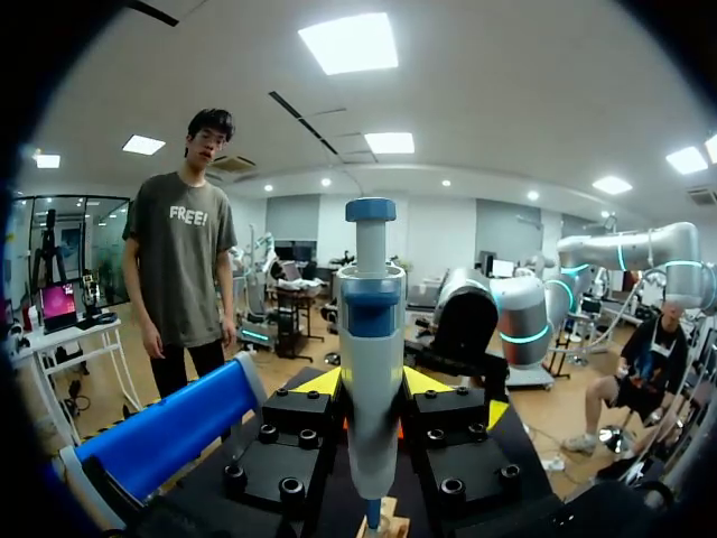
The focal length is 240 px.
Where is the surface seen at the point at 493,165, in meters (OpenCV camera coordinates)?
(1.910, -1.771, 3.006)

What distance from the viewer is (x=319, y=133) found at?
100.17 inches

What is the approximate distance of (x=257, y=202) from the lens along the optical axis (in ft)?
18.710

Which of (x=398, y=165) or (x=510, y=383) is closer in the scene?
(x=510, y=383)

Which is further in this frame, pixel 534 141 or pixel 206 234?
pixel 534 141

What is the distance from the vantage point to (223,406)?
212 millimetres

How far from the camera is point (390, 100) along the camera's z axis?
178.7cm

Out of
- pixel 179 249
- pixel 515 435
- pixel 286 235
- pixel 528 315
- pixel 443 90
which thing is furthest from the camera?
pixel 286 235

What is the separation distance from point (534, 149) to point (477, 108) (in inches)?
44.73

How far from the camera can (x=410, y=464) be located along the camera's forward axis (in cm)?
37.1

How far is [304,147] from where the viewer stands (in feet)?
9.653

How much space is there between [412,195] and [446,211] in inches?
32.60

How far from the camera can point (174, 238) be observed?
54.7 cm

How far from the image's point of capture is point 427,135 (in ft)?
8.043

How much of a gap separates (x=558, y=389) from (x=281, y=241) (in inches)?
247.91

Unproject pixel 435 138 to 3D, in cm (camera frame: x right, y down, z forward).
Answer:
(81.8, -176.9, 251.4)

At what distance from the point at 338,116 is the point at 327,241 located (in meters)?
3.695

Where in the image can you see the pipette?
(370, 359)
